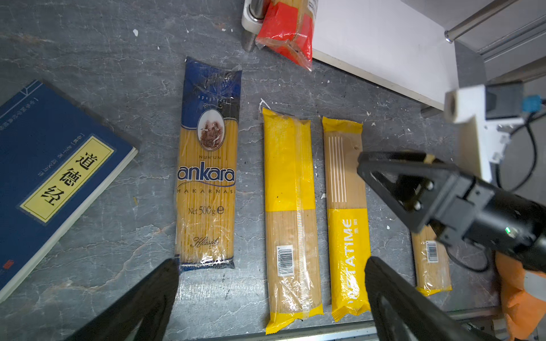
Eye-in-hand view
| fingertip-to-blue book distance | 10.7 inches |
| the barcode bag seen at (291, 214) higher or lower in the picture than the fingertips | higher |
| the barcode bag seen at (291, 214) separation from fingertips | 7.8 inches |
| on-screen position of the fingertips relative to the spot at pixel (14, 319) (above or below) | above |
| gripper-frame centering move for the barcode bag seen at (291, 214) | 1.2 inches right, 4.3 inches down |
